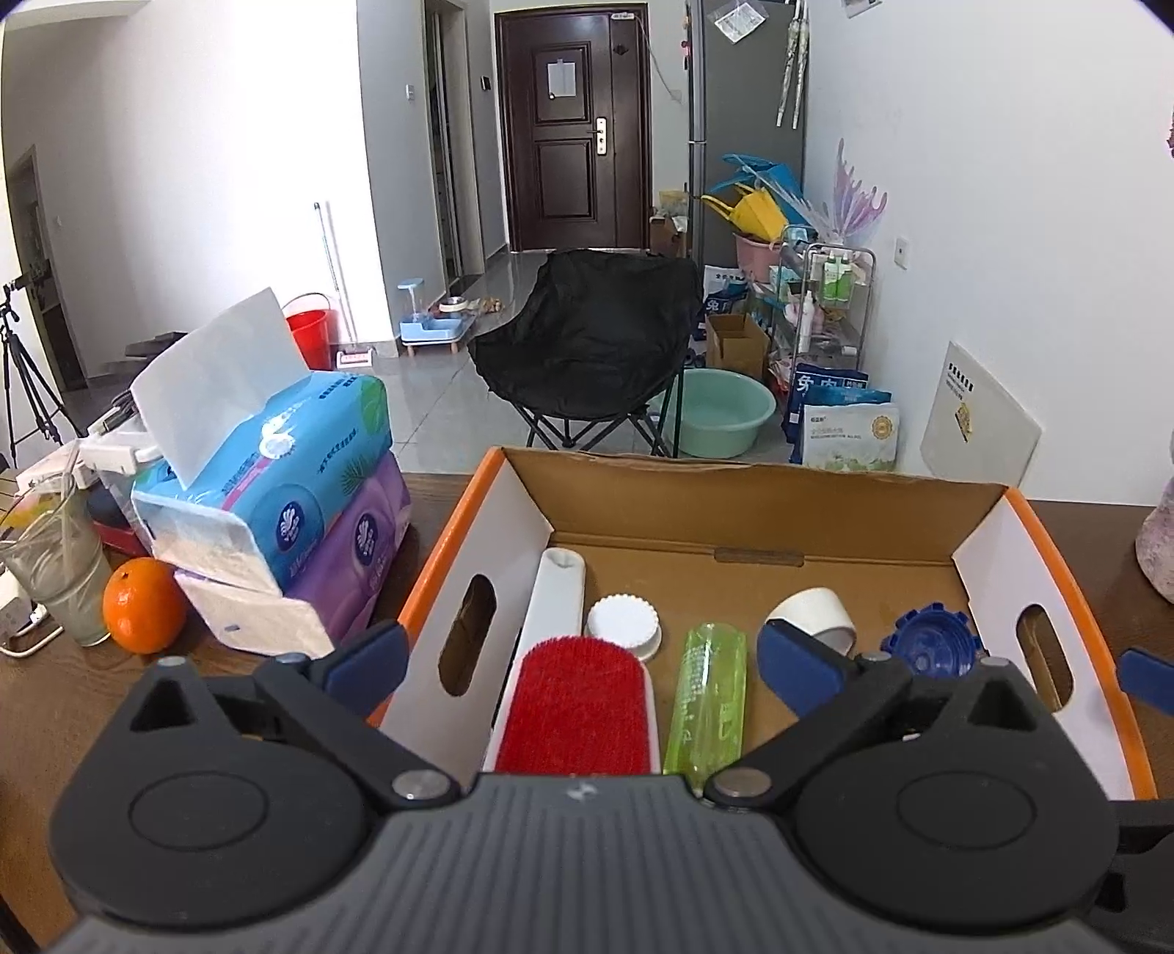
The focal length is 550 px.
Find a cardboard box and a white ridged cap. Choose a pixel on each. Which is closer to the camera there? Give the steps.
Cardboard box: at (742, 500), depth ≈ 31.7 cm
White ridged cap: at (624, 624), depth ≈ 28.1 cm
Compare the depths: 28.1 < 31.7
Closer to the camera: white ridged cap
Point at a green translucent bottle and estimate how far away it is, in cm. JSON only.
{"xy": [709, 705], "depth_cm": 23.0}
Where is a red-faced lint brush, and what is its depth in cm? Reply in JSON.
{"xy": [577, 705], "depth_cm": 18.0}
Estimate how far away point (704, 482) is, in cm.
31.4
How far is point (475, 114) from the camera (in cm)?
323.6
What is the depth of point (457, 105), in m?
3.027
